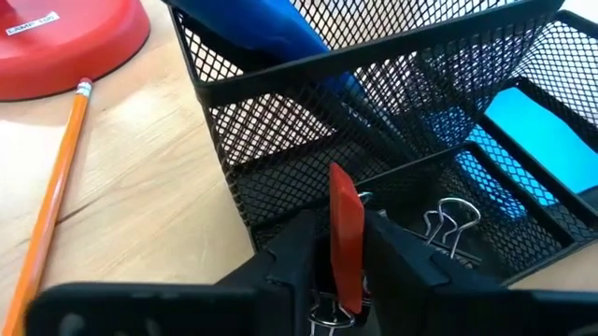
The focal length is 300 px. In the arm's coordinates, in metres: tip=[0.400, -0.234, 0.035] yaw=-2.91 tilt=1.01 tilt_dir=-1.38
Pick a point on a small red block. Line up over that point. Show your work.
Small red block: at (346, 234)
Going straight down, the gripper lands at: (329, 223)
Gap right in the picture ≈ 0.001 m
Gap up in the picture ≈ -0.013 m
Picture right, in the arm's axes = (cos(yaw), sin(yaw)) = (cos(-2.91), sin(-2.91)) = (-0.973, -0.230)
Picture up, in the arm's axes = (-sin(yaw), cos(yaw)) = (0.230, -0.973)
Move = gap right × picture right + gap up × picture up = 0.001 × (-0.973, -0.230) + (-0.013) × (0.230, -0.973) = (-0.004, 0.012) m
New position = tip + move = (0.400, -0.234) + (-0.004, 0.012) = (0.396, -0.222) m
Distance to move = √((-0.004)² + 0.012²) = 0.013 m
Lined up before the move (within 0.02 m)? 0.013 < 0.02, so yes
